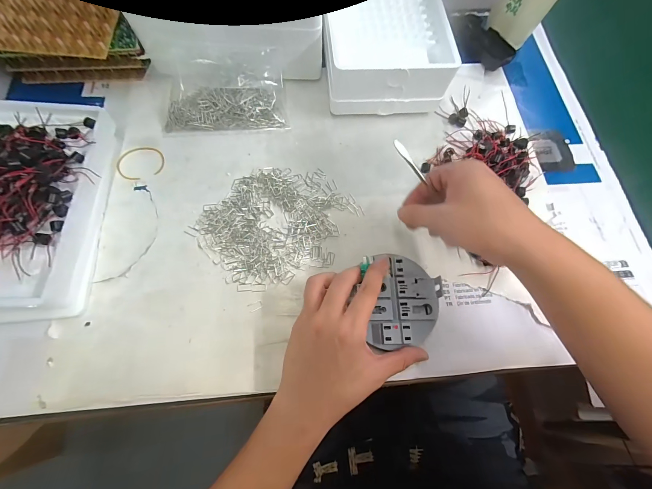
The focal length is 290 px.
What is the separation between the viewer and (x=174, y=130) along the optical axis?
393 mm

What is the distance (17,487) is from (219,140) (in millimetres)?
1138

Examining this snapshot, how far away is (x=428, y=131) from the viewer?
418 millimetres

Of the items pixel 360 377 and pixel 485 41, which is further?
pixel 485 41

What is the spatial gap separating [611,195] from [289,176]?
42.7cm

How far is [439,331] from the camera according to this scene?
0.32m

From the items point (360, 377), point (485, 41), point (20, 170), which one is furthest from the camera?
point (485, 41)

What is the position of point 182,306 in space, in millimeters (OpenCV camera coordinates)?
(-157, 67, 317)

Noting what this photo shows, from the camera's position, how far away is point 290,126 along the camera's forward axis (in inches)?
16.12

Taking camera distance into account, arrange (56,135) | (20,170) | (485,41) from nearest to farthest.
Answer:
1. (20,170)
2. (56,135)
3. (485,41)

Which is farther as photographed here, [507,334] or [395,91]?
[395,91]

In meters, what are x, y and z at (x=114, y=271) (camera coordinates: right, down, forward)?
(-0.236, 0.029, 0.324)

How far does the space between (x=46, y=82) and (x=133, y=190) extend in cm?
23.1

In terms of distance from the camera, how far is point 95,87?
0.42 meters

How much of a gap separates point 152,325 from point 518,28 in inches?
25.49

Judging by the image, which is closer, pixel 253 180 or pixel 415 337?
pixel 415 337

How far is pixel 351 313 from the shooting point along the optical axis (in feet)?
0.85

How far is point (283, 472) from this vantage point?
0.25 meters

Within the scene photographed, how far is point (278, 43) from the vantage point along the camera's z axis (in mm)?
395

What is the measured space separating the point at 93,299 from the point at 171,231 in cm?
10.5

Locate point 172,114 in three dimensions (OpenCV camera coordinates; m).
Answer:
(-0.205, -0.172, 0.386)

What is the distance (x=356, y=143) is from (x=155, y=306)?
0.32m

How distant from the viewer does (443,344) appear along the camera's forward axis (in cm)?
31.6
